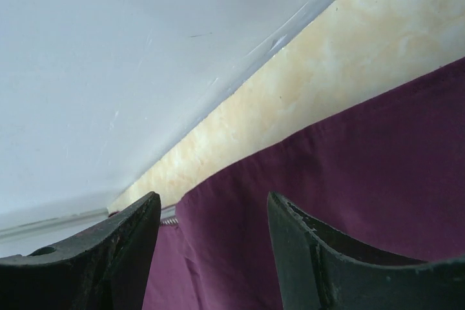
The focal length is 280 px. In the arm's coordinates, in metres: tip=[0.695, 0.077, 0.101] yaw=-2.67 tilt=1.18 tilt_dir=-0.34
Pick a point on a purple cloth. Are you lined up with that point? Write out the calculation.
Purple cloth: pixel (385, 169)
Spot straight below the gripper: (257, 188)
Gap right in the image ~ 0.055 m
Gap up in the image ~ 0.017 m
Image right, in the arm's axes = (cos(yaw), sin(yaw)) = (cos(-2.67), sin(-2.67)) = (-0.891, -0.454)
Image up, in the arm's axes = (-sin(yaw), cos(yaw)) = (0.454, -0.891)
Move = gap right * image right + gap up * image up = 0.055 * (-0.891, -0.454) + 0.017 * (0.454, -0.891) = (-0.041, -0.040) m
New position = tip + move = (0.695, 0.077) + (-0.041, -0.040) = (0.654, 0.037) m
Length of the move = sqrt((-0.041)**2 + (-0.040)**2) = 0.057 m
Lined up (within 0.02 m)? 0.057 >= 0.02, so no
